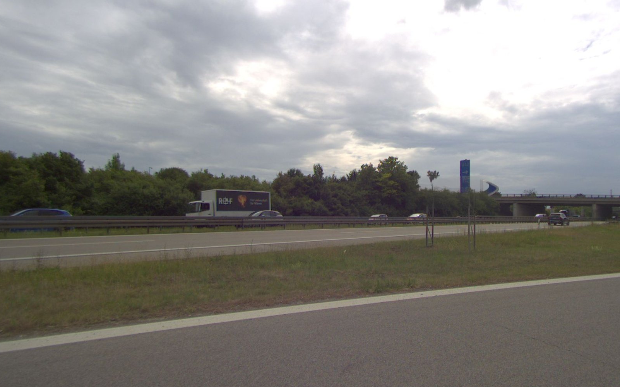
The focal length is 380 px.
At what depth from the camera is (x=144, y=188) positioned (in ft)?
131

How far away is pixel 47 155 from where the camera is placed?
3665 cm

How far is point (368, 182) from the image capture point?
2802 inches

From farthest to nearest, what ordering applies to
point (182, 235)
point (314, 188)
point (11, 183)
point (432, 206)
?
point (432, 206) → point (314, 188) → point (11, 183) → point (182, 235)

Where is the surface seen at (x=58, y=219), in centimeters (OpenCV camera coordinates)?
(-1169, 116, 1846)

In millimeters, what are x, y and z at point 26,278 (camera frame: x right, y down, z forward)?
(-5178, 1506, 7261)

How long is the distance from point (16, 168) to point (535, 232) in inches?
1596

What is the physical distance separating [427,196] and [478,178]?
2.26 metres

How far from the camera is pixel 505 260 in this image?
1031cm

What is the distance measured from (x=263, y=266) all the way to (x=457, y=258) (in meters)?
5.63

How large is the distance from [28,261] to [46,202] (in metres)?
29.0

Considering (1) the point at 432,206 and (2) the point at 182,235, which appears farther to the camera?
(1) the point at 432,206

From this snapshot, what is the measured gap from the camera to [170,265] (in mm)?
8839

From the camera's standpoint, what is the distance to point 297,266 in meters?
9.16

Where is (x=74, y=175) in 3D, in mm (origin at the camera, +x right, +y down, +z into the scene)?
(-22286, -1652, 37677)

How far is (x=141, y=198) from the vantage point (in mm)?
39142

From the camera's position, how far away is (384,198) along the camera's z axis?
71.9 m

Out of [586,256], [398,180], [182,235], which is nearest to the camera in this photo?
[586,256]

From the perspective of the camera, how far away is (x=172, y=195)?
4141 centimetres

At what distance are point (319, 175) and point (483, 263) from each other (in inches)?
2068

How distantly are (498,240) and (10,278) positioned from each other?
65.3 ft

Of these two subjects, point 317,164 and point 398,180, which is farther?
point 398,180
